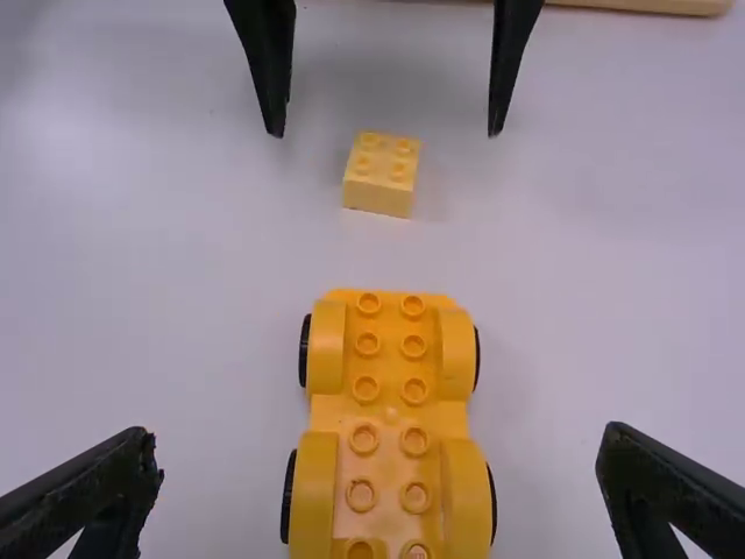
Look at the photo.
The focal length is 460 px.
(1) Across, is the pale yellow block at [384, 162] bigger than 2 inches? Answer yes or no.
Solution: No.
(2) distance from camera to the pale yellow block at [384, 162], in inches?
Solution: 8.4 inches.
